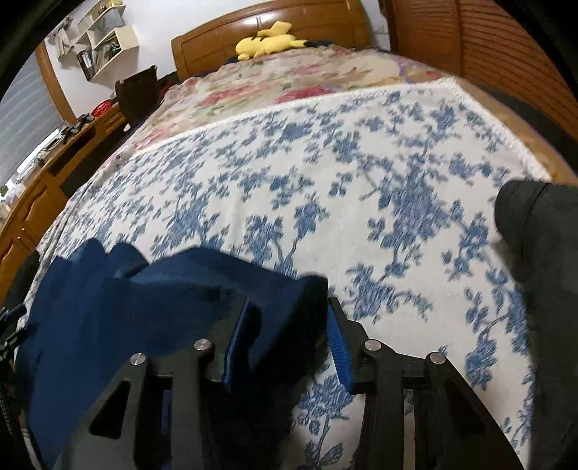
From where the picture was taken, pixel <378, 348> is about 0.08 m away.
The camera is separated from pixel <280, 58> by 0.98 m.
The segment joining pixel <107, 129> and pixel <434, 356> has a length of 1.87 m.
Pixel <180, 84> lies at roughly 1.25 m from the camera.
